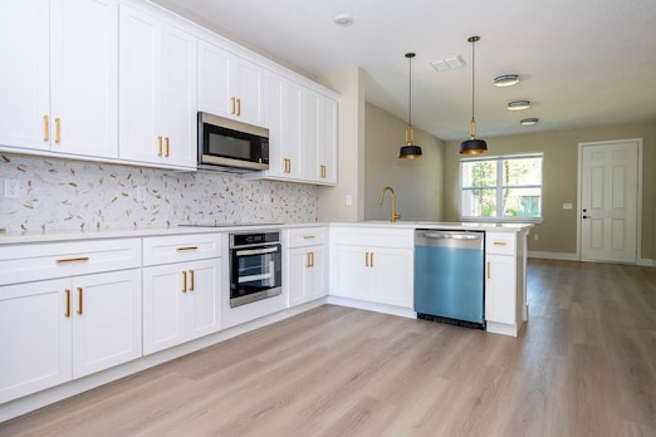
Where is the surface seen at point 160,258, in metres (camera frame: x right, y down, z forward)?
(-1.08, 0.25, 2.44)

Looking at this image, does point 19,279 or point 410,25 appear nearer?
point 19,279

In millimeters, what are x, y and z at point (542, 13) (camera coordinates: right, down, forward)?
(1744, -1675, 3123)

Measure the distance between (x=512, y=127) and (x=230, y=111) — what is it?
6319mm

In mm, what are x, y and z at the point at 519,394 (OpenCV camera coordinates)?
(1059, 976, 2140)

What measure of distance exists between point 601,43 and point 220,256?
4.04 meters

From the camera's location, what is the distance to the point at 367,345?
2881 mm

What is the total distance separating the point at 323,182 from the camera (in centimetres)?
430

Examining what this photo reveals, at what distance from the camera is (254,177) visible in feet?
11.7

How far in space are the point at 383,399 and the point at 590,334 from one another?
2.15 metres

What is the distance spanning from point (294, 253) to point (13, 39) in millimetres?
2457

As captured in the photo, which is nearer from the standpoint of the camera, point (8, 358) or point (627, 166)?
point (8, 358)

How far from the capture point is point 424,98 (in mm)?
5542

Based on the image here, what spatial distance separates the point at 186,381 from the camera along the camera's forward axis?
2263 mm

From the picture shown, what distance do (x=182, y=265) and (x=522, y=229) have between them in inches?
108

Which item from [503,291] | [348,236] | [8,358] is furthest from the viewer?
[348,236]

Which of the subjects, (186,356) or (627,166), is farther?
(627,166)

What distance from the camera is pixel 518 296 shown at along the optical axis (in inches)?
125

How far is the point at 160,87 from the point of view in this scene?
2.66m

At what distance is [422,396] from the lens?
211 centimetres

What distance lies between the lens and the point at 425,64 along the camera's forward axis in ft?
13.9

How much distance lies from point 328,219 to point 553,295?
9.32 feet

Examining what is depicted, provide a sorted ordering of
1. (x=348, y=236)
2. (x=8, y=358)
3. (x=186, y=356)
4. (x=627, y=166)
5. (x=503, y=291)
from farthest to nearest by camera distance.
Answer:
(x=627, y=166)
(x=348, y=236)
(x=503, y=291)
(x=186, y=356)
(x=8, y=358)
